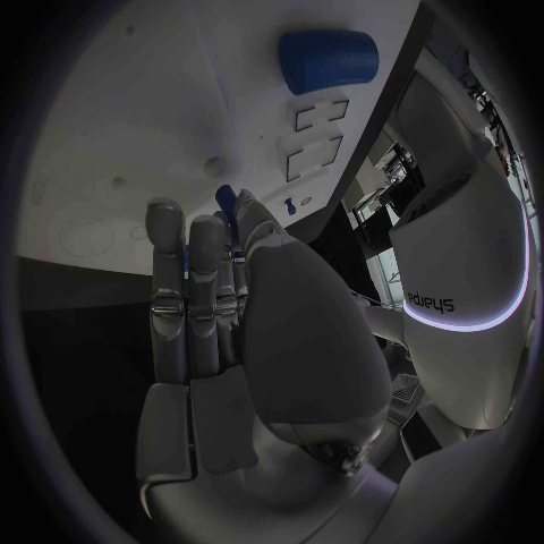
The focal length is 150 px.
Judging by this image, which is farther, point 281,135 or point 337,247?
point 337,247

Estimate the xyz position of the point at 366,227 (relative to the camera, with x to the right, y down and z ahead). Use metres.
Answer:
(1.214, -0.437, 1.621)

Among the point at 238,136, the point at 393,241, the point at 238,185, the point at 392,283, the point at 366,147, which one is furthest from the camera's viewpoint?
the point at 392,283

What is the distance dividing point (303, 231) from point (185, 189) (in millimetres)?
437

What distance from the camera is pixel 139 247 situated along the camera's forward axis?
0.478 ft

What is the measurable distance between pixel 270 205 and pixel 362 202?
1.764 meters

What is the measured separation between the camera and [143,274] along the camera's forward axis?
204 mm

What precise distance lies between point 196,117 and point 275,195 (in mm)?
155

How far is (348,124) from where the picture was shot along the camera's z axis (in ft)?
0.428

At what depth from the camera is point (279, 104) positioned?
9.2 centimetres

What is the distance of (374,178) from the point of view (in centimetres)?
123.0

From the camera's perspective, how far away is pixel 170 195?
10.4cm

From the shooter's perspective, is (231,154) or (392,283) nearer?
(231,154)

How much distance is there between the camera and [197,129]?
2.87 inches

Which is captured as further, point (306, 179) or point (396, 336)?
point (396, 336)

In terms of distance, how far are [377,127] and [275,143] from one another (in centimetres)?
16.8

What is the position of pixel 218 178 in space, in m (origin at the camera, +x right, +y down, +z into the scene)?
(-0.044, -0.066, 0.120)

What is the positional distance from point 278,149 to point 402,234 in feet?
0.745

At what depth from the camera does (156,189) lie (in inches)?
3.57

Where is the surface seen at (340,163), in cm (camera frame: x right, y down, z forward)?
(11.7, -14.0, 20.7)

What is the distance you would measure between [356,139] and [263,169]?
0.466 feet

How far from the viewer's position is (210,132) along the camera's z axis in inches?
3.11

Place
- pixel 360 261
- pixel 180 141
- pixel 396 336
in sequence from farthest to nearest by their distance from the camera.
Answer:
pixel 360 261 → pixel 396 336 → pixel 180 141
